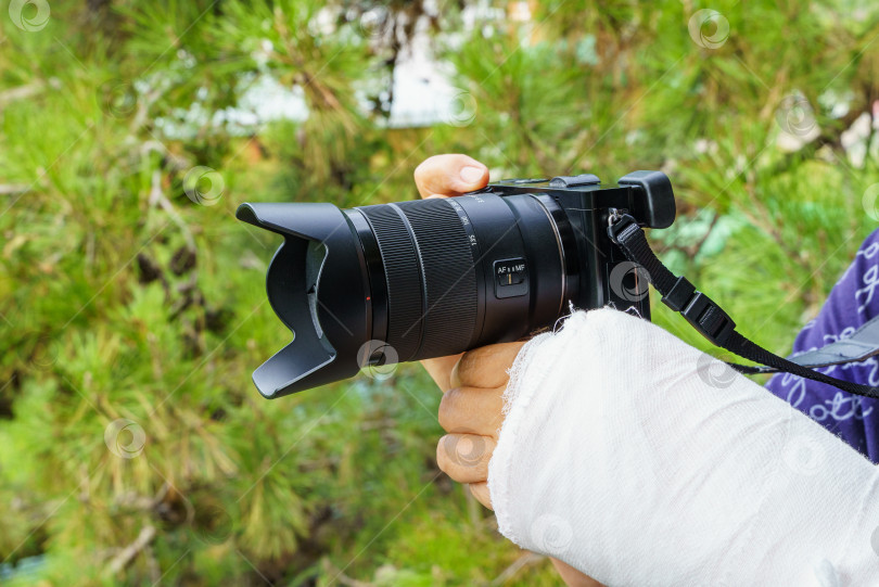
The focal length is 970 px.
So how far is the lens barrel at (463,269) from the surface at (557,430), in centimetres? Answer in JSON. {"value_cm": 8.4}
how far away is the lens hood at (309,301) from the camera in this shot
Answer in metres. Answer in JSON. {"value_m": 0.436}
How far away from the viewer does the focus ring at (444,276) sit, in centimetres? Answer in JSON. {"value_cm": 41.9}
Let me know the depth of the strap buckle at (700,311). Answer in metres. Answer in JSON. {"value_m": 0.416}
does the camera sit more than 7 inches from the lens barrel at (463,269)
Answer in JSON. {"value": true}
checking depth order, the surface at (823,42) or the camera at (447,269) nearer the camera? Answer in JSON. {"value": "camera at (447,269)"}
